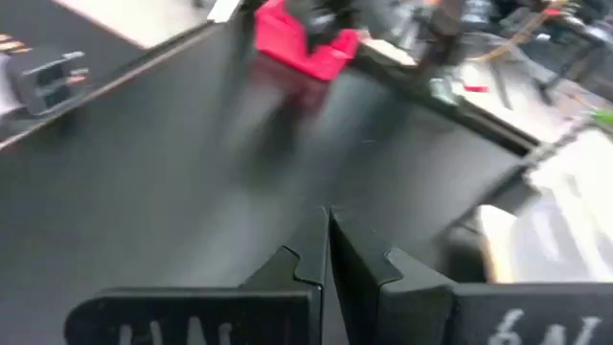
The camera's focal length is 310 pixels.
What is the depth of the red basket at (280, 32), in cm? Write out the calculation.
Real size ≈ 15.5 cm
Edges: (255, 21), (349, 59)
Size in pixels = √((349 - 255)² + (59 - 21)²) = 101 px
Distance from the camera = focal length × real size / size in pixels = 310 × 15.5 / 101 = 47.6 cm
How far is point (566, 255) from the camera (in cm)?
26.3
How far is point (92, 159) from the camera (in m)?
0.281
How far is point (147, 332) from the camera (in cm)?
3.5
